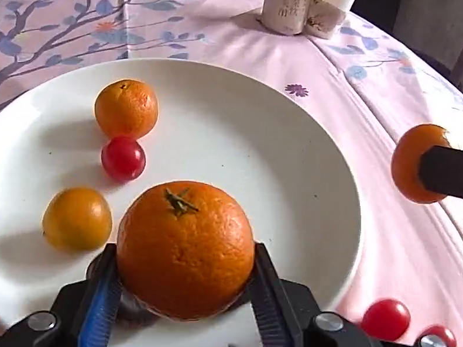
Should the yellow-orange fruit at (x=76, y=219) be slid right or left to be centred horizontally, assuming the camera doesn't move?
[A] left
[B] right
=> [B] right
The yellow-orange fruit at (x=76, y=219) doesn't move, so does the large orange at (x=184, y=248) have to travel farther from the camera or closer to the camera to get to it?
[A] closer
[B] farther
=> [B] farther
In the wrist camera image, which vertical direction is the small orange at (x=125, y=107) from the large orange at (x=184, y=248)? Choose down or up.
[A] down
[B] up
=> [B] up
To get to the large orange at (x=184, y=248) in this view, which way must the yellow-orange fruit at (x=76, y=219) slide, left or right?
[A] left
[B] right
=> [B] right
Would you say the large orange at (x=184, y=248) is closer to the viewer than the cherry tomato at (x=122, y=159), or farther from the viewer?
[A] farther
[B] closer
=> [B] closer
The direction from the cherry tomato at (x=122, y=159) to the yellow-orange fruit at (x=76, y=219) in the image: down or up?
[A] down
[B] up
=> [A] down
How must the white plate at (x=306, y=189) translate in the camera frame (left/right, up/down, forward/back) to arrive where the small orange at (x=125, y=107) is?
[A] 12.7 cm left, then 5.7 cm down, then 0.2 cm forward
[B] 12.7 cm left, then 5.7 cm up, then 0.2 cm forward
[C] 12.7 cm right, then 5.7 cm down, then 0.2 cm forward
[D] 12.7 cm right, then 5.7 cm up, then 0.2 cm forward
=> [B] 12.7 cm left, then 5.7 cm up, then 0.2 cm forward
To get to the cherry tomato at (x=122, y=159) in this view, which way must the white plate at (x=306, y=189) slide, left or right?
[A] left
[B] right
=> [A] left
